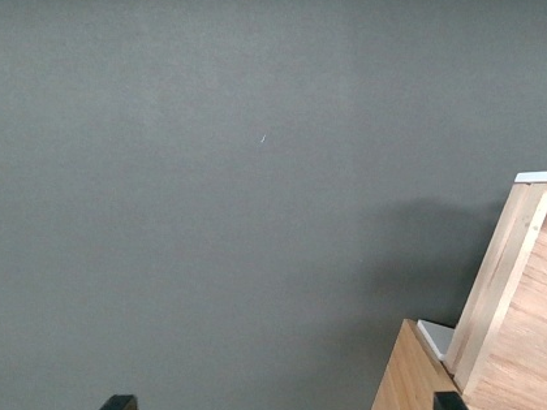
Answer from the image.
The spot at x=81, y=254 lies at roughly 57.8 cm from the camera.
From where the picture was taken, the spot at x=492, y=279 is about 39.8 cm away.
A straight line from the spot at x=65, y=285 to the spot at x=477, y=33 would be 52.5 cm long.
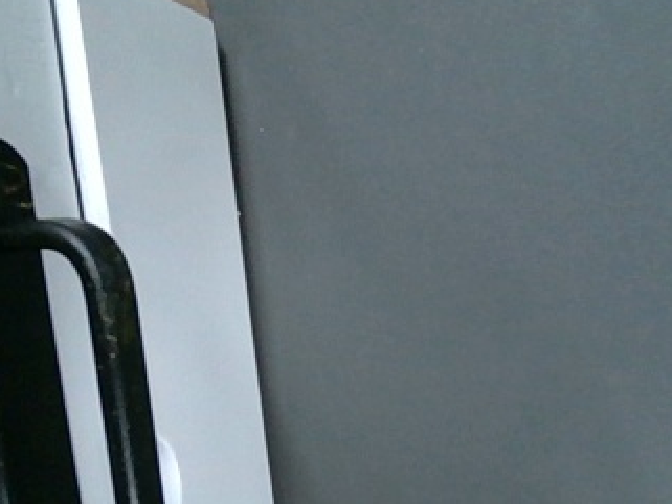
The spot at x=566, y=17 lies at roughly 31.0 cm from the camera.
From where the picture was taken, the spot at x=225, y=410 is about 30.4 cm away.
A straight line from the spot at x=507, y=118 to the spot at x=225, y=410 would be 15.5 cm long.
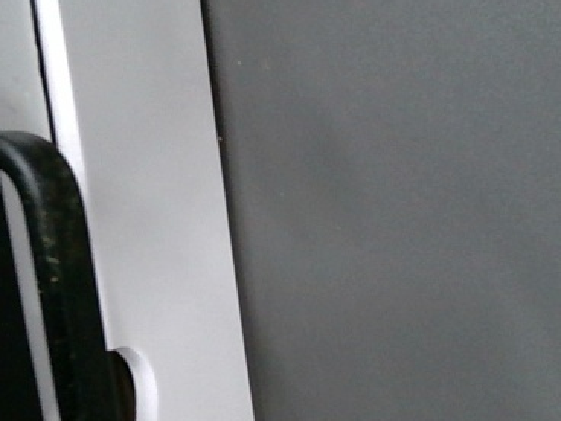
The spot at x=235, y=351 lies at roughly 27.3 cm from the camera.
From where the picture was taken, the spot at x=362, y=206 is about 26.7 cm away.
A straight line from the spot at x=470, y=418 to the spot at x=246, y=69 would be 19.0 cm long.
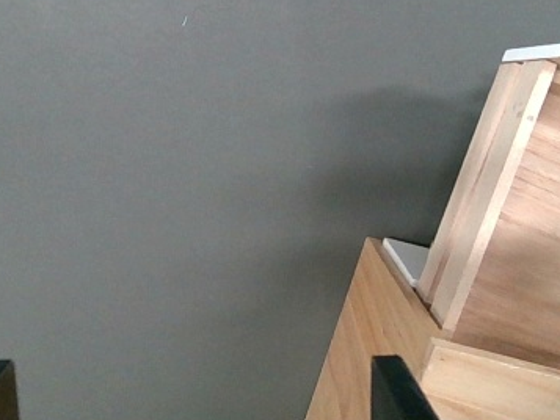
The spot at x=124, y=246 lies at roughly 56.5 cm from the camera.
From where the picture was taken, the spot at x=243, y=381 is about 61.1 cm away.
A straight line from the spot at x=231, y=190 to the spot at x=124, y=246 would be 11.4 cm long.
